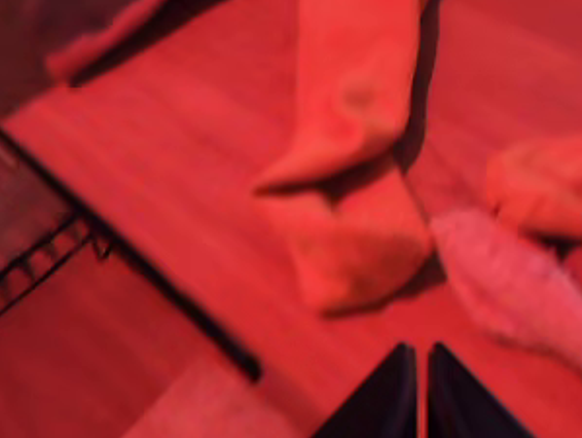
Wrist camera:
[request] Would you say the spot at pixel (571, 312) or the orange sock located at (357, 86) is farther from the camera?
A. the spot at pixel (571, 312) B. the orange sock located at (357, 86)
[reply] B
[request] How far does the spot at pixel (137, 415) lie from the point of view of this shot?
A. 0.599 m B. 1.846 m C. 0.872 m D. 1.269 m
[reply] D
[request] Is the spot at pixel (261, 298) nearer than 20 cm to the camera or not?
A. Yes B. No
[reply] B
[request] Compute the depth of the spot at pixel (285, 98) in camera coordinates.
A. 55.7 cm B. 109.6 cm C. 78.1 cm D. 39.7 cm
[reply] D
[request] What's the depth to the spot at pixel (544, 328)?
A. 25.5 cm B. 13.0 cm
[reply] A
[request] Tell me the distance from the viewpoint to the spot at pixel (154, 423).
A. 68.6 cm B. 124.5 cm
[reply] B
